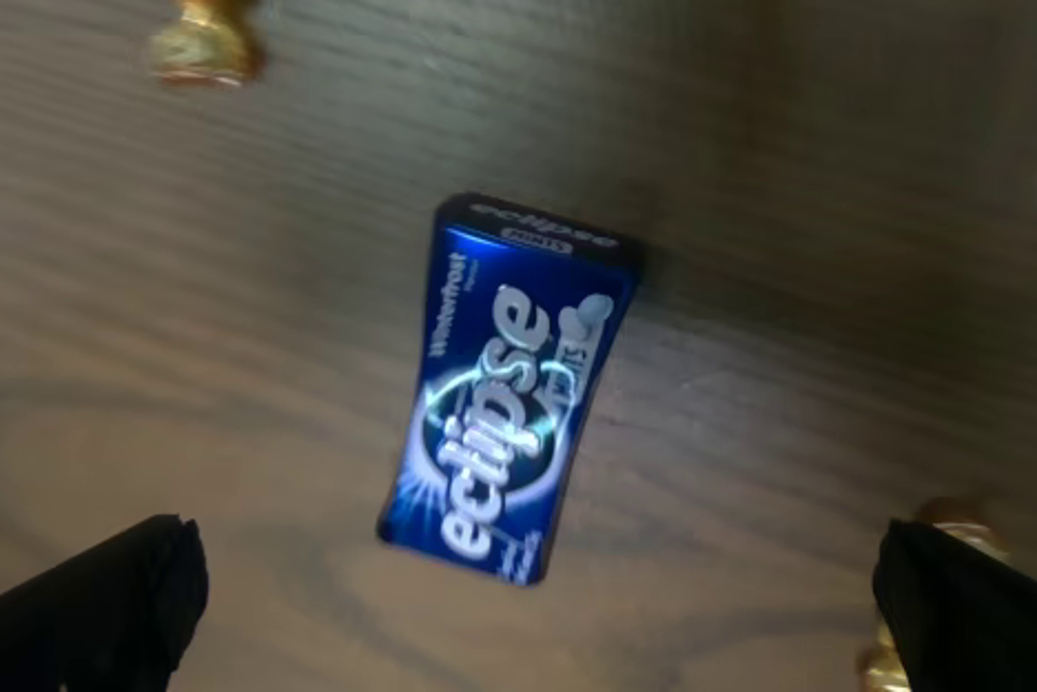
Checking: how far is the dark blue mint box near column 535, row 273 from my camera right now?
5.6 inches.
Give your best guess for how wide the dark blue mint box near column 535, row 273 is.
1.4 inches.
